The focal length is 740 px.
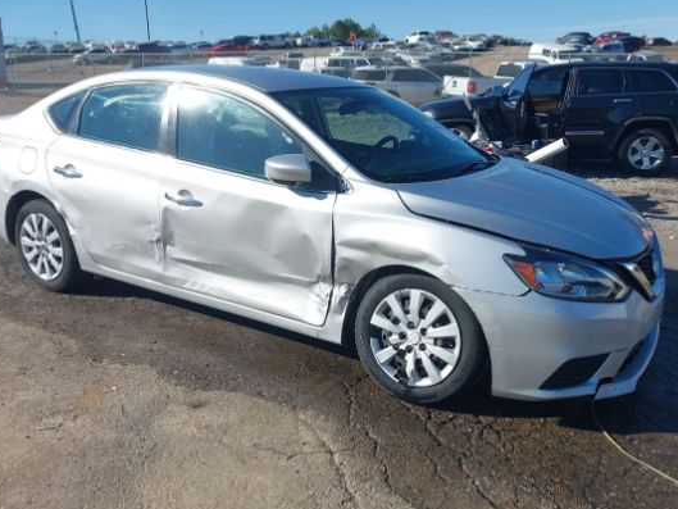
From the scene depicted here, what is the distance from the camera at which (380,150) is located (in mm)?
4525

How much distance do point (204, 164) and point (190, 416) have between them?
153 cm

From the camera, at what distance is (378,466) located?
337 centimetres

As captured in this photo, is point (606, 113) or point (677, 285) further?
point (606, 113)

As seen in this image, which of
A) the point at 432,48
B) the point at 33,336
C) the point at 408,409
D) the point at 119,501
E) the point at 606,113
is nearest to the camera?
the point at 119,501

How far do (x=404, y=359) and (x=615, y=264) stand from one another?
1.15 m

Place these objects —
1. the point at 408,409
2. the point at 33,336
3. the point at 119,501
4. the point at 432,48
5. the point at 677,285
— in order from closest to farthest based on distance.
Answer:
the point at 119,501 < the point at 408,409 < the point at 33,336 < the point at 677,285 < the point at 432,48

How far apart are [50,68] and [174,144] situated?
41.2 meters

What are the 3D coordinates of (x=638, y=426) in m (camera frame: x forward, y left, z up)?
(3.72, -1.51, -0.86)

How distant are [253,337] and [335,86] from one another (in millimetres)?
1748

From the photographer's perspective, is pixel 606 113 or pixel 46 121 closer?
pixel 46 121

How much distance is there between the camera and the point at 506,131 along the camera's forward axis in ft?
35.8

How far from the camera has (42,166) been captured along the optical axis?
522 centimetres

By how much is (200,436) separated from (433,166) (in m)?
2.08

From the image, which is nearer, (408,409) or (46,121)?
(408,409)

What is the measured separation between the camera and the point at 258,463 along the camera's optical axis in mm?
3395

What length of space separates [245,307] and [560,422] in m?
1.87

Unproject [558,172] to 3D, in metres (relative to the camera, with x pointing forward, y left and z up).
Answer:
(4.93, -1.46, 0.55)

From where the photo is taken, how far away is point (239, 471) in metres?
3.34

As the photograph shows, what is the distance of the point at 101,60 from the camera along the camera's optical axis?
47.2m

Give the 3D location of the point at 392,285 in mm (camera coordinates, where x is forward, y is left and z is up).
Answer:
(3802, -276, -157)

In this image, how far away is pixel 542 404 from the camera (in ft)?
12.9

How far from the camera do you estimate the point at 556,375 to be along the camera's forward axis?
351 cm
